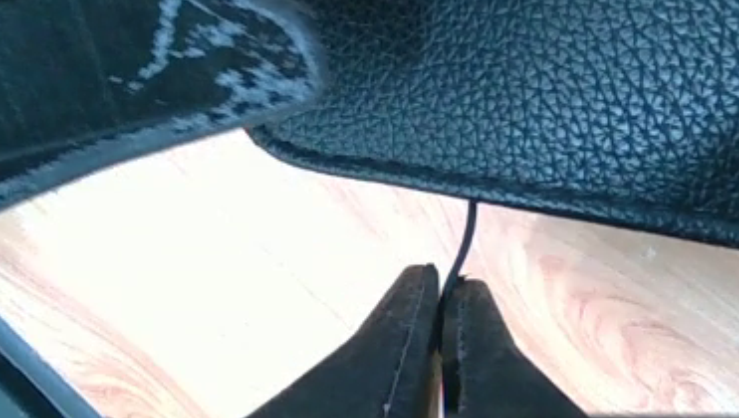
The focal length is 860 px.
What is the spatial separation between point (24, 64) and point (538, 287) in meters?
0.107

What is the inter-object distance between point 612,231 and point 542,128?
0.055m

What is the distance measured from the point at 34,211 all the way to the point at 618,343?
18.8cm

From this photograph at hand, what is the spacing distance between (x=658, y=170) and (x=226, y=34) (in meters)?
0.055

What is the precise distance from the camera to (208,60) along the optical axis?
107 mm

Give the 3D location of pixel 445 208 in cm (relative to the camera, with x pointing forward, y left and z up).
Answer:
(18.0, -1.7, 0.0)

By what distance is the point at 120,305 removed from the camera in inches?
10.58

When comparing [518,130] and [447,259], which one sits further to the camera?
[447,259]

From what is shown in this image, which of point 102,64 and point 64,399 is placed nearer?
point 102,64

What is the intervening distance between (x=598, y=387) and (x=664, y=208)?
81 millimetres

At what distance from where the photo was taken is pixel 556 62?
10.6 centimetres

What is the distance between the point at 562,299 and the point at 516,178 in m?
0.064

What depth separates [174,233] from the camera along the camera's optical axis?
23.8cm

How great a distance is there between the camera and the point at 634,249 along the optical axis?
0.511 feet

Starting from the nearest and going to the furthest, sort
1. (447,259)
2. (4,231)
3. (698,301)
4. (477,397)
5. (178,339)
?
(477,397) < (698,301) < (447,259) < (178,339) < (4,231)

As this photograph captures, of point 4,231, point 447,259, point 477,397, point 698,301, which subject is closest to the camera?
point 477,397

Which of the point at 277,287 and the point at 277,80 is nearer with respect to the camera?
the point at 277,80

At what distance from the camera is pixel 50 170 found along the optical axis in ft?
0.352

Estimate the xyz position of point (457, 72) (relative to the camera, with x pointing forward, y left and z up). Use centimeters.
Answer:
(11.5, -1.2, 1.9)

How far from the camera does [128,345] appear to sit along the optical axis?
275mm

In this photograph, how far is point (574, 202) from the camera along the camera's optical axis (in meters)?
0.109

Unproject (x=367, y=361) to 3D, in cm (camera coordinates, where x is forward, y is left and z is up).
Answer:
(10.3, 0.0, -1.8)

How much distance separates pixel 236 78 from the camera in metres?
0.109
